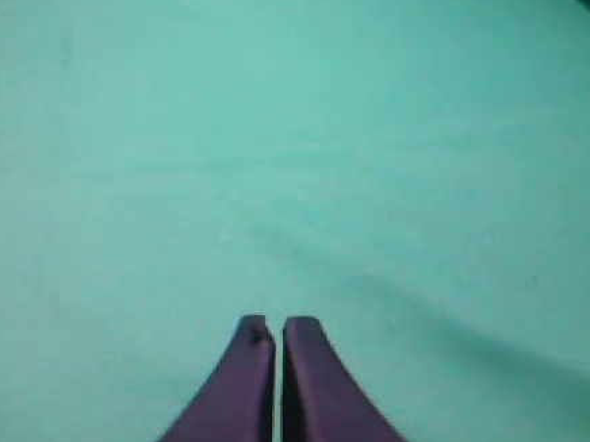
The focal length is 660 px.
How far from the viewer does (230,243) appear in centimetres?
32.2

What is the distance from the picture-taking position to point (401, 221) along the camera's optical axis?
32.4 centimetres

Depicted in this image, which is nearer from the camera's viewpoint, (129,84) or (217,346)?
(217,346)

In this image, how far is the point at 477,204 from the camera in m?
0.328

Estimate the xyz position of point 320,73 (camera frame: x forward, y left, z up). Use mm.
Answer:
(423, -16, 95)

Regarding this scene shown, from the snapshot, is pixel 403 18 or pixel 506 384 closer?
pixel 506 384

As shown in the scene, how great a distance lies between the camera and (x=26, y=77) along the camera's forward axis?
0.449m

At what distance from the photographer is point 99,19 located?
50.2 centimetres

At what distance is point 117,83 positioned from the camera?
434 mm

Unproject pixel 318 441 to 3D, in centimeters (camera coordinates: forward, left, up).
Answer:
(7.9, -0.3, -2.5)

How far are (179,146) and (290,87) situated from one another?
84mm

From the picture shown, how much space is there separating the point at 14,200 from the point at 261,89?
160mm

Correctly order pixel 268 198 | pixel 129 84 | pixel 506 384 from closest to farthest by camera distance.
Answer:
pixel 506 384 < pixel 268 198 < pixel 129 84

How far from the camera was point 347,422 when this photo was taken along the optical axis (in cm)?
8.3

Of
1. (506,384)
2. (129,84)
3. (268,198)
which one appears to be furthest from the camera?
(129,84)

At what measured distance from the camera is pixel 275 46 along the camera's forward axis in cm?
45.2

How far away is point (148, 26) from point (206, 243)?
238 mm

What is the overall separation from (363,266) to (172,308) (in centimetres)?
8.7

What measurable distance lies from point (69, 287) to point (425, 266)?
0.536ft

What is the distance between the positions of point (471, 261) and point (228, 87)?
19.9 centimetres

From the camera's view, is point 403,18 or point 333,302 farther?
point 403,18

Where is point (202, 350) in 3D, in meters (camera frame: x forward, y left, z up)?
(0.280, 0.038, -0.054)

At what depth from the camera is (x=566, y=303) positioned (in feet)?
0.928
